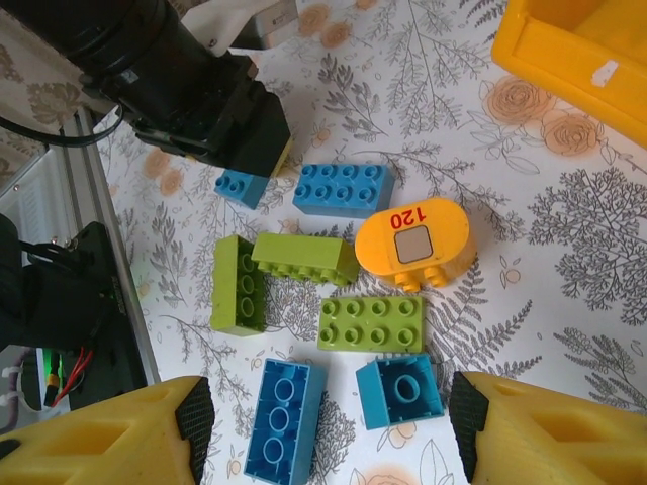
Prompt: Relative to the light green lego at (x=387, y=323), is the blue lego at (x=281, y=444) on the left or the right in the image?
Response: left

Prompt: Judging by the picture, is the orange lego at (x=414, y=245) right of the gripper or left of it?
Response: right

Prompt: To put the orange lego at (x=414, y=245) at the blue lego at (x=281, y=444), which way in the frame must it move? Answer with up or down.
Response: down

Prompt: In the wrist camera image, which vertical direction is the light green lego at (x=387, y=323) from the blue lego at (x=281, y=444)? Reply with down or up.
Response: up

